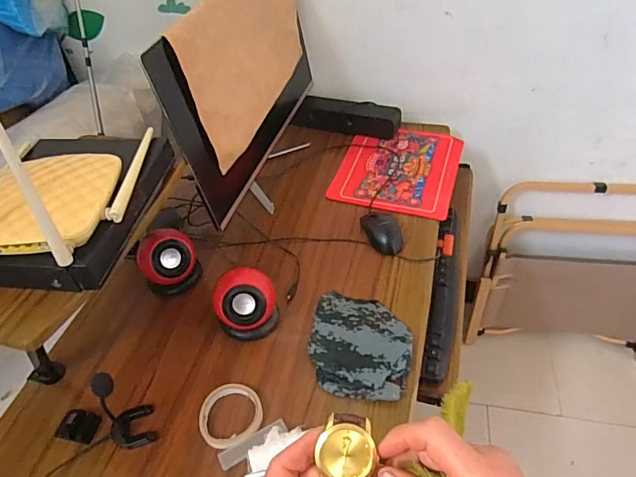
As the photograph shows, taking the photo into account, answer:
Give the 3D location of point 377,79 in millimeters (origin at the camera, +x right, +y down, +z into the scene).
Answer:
(142, -383, 1147)

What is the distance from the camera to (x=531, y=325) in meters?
1.525

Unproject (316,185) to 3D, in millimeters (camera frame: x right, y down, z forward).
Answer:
(-5, -116, 1038)

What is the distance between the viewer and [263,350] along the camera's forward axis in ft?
2.389

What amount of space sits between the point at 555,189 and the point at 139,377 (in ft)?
3.797

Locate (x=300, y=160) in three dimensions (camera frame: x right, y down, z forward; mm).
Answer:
(-44, -186, 1115)

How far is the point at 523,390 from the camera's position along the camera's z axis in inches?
57.65

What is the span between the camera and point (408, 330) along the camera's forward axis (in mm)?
741

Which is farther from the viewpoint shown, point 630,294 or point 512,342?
point 512,342

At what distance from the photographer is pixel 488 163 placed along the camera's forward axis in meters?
1.284

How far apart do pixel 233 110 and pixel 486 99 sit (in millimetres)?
668

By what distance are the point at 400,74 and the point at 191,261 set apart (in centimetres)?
69.0

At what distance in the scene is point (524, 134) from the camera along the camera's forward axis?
1215mm

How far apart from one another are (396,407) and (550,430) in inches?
35.29

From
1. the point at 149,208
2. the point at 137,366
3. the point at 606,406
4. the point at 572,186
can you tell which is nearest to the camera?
the point at 149,208

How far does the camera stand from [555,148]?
1.226 m

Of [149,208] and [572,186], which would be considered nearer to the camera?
[149,208]

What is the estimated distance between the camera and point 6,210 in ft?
1.724

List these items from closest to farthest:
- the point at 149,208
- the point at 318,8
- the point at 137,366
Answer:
1. the point at 149,208
2. the point at 137,366
3. the point at 318,8

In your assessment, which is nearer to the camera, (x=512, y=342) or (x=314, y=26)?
(x=314, y=26)

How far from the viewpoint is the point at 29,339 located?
0.495m

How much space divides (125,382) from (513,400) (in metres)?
1.216

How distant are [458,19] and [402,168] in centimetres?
34.3
